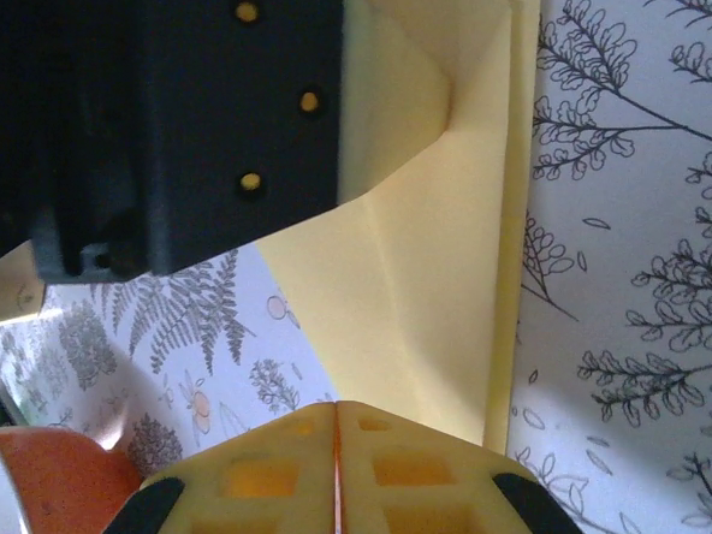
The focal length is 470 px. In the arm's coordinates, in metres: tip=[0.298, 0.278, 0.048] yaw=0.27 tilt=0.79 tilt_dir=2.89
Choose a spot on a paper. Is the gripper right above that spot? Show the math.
Paper: at (387, 278)
Spot straight below the gripper: (427, 375)
Offset right in the picture: about -0.011 m
Offset up in the picture: about 0.024 m
Picture right, in the arm's axes = (cos(yaw), sin(yaw)) = (cos(0.27), sin(0.27)) = (0.964, 0.267)
Picture up, in the arm's axes = (-sin(yaw), cos(yaw)) = (-0.267, 0.964)
Move = offset right * picture right + offset up * picture up = -0.011 * (0.964, 0.267) + 0.024 * (-0.267, 0.964) = (-0.017, 0.020) m
New position = tip + move = (0.298, 0.278) + (-0.017, 0.020) = (0.281, 0.298) m
Length of the move = sqrt((-0.017)^2 + 0.020^2) = 0.026 m
Lined up (within 0.02 m)? 0.026 >= 0.02, so no
